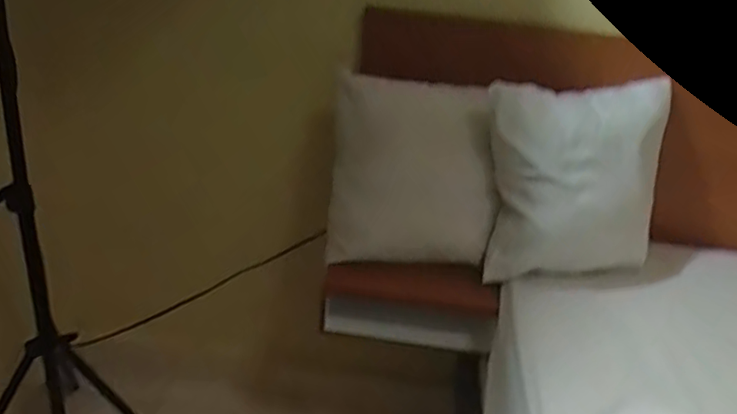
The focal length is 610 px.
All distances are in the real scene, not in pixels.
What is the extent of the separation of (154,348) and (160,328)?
49 millimetres

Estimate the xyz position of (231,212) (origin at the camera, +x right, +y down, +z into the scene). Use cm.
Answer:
(-31.9, 1.3, 142.5)

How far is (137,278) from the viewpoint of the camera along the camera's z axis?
4.522 feet

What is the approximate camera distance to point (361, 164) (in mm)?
920

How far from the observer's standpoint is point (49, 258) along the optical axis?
4.035 feet

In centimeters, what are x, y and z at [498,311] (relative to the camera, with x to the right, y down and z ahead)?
(20.9, 16.7, 98.6)

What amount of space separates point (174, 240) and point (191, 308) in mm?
190

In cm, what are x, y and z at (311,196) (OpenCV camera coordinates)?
(-14.5, -2.7, 158.0)

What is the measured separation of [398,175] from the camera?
0.953 meters

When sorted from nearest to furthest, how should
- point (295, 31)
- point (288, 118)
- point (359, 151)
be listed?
point (359, 151) < point (295, 31) < point (288, 118)

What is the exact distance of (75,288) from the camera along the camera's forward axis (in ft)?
4.350

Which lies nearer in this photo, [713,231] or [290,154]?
[713,231]

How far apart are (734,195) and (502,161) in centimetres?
45.9

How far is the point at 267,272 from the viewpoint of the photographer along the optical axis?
147.2 cm

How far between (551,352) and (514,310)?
11.3 cm

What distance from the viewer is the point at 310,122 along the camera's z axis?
52.29 inches

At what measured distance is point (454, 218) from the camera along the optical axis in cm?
103.1

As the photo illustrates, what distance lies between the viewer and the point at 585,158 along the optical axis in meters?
0.965

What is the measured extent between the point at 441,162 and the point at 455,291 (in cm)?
21.8

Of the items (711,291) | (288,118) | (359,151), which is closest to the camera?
(359,151)

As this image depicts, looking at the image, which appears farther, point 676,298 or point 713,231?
point 713,231

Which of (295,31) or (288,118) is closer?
(295,31)

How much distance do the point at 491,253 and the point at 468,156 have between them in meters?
0.166
